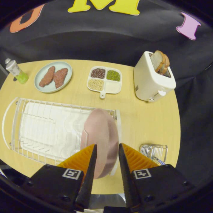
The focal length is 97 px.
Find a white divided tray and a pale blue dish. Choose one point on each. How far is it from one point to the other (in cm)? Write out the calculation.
White divided tray: pixel (104, 80), depth ≈ 45.4 cm
Pale blue dish: pixel (53, 77), depth ≈ 41.4 cm
Difference across the image ≈ 26.8 cm
Depth difference = 45.4 − 41.4 = 4.0 cm
Distance = √(difference across the image² + depth difference²) = √(26.8² + 4.0²) = 27.1 cm
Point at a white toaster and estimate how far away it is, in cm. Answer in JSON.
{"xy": [152, 78], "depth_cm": 31.4}
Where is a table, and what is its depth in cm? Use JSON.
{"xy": [148, 120], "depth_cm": 42.3}
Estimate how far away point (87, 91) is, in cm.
43.0
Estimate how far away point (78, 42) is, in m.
0.39
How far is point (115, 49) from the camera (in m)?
0.46
